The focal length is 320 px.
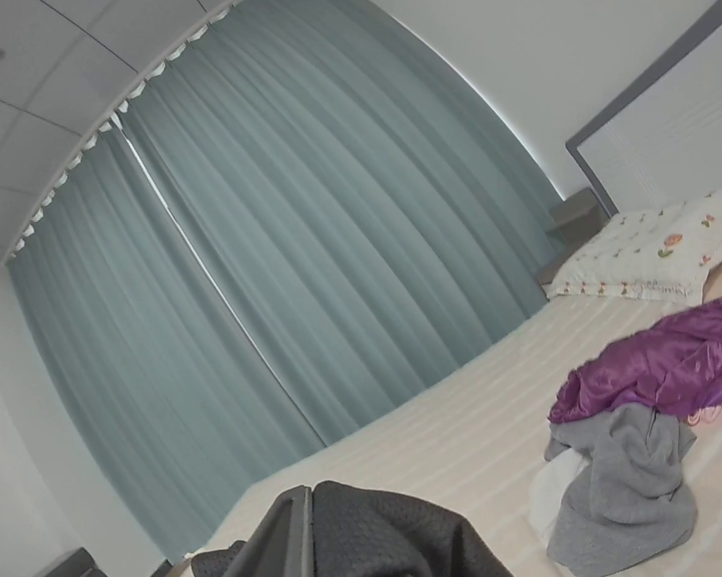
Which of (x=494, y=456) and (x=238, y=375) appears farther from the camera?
(x=238, y=375)

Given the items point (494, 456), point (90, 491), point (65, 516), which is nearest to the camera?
point (494, 456)

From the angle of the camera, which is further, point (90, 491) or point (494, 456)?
point (90, 491)

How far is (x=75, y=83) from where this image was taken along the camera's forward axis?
131.2 cm

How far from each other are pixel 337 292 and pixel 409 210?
1.714 feet

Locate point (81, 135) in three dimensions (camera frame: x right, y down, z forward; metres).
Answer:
(-1.894, -1.164, 1.625)

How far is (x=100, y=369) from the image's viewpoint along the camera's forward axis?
162.5 cm

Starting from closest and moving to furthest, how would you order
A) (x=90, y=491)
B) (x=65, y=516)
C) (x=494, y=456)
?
(x=494, y=456), (x=65, y=516), (x=90, y=491)

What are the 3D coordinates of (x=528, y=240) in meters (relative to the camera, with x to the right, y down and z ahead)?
(0.820, -0.243, 1.507)

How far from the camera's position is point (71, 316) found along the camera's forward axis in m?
1.657

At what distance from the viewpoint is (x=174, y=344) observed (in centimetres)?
159.2

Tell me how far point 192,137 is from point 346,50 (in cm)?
100.1

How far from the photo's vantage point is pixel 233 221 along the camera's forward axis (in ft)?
5.215

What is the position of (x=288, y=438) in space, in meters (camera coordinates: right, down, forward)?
(-0.365, 0.785, 1.531)

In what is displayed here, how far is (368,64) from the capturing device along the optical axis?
1578mm

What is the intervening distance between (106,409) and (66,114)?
6.624 feet

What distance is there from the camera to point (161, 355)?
1595mm

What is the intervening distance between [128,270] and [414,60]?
2032 mm

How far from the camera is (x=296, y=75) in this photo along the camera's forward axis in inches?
63.03

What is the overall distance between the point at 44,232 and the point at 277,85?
204.9cm

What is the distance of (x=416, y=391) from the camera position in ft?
4.936

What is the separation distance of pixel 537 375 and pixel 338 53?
1819mm
